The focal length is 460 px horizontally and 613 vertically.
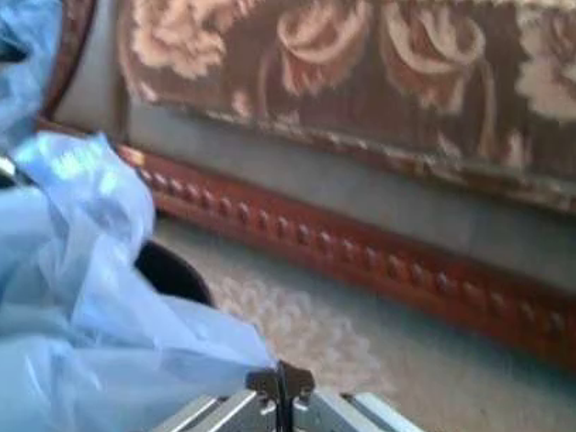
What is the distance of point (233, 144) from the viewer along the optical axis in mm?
842

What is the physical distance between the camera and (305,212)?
81.4 cm

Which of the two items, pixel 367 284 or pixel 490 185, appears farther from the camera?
pixel 367 284

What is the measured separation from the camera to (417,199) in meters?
0.744

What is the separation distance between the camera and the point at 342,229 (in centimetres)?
79.4

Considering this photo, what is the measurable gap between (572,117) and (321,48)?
32.4cm

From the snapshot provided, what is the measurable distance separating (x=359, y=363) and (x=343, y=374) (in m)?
0.042

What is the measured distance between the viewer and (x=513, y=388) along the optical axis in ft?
2.532

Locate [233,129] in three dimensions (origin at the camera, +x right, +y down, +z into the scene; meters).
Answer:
(-0.100, -0.118, 0.828)

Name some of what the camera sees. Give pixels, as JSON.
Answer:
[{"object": "bag", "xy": [3, 352]}]

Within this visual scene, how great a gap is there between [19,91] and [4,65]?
0.618ft

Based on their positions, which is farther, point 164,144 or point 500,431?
point 164,144

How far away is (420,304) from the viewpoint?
0.758 meters

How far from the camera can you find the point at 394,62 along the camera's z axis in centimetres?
65.0

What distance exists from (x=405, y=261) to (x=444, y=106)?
21.0 cm

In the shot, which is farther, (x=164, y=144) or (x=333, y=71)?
(x=164, y=144)

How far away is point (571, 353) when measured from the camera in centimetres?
70.0

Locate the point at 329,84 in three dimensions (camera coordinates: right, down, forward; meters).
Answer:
(0.059, -0.145, 0.683)
